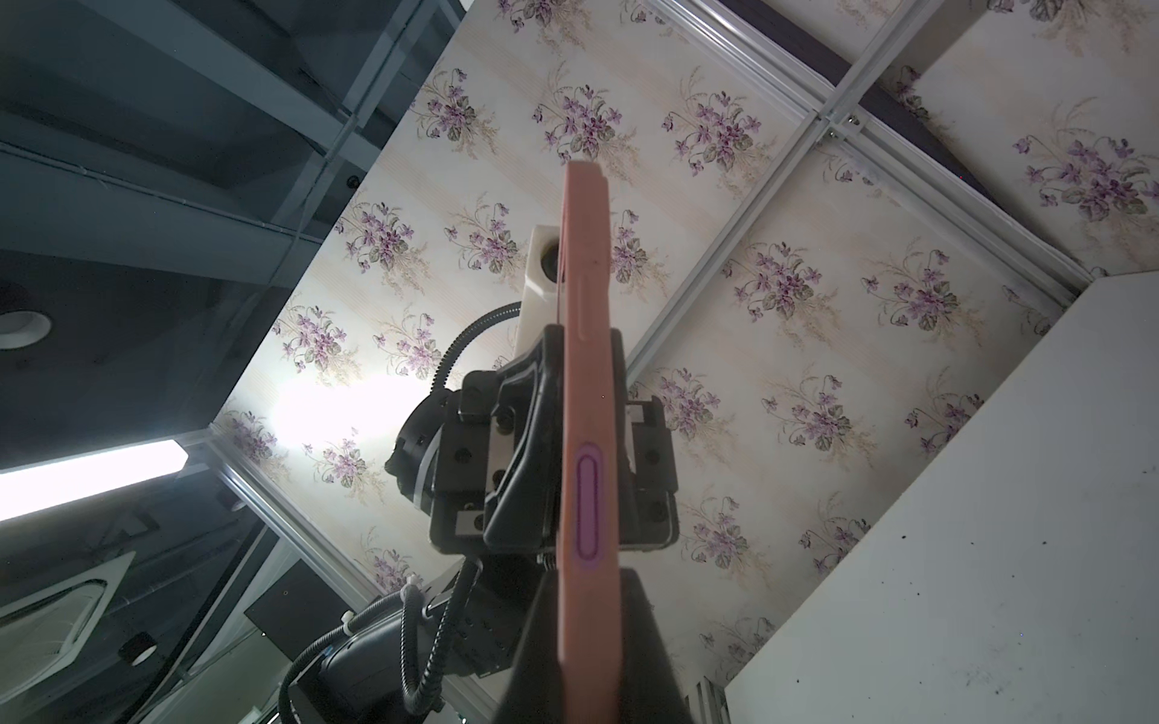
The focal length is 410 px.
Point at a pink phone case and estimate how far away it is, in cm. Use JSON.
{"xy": [585, 544], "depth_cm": 7.2}
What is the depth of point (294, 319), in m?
0.731
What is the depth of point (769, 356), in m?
0.631
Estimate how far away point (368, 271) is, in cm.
71.1
